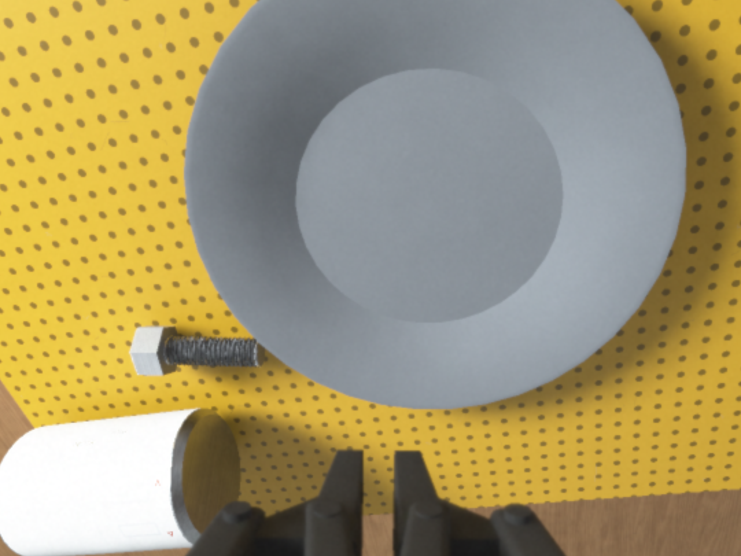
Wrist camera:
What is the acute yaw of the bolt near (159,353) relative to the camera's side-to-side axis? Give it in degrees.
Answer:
2°
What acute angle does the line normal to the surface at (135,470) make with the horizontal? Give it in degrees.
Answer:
36°
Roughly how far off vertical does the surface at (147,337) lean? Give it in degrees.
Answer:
30°
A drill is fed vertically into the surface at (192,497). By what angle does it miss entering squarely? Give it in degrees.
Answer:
90°
